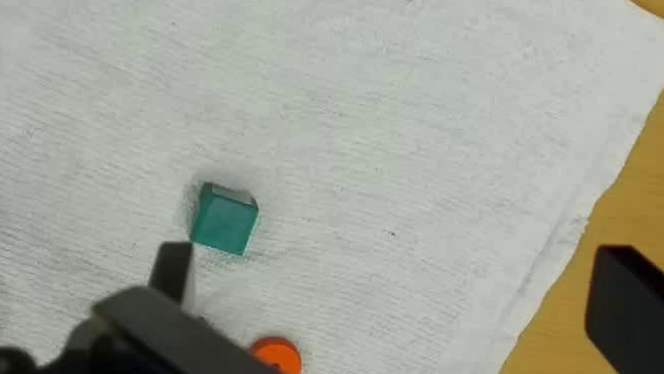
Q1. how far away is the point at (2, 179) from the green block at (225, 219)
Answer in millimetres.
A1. Straight line: 137 millimetres.

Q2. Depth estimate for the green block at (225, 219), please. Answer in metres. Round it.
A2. 0.44 metres, roughly.

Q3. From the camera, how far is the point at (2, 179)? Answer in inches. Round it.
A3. It's about 17 inches away.

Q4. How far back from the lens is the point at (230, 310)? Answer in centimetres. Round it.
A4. Roughly 48 centimetres.

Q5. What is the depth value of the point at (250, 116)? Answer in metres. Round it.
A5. Close to 0.45 metres.

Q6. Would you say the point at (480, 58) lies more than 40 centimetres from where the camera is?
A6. Yep

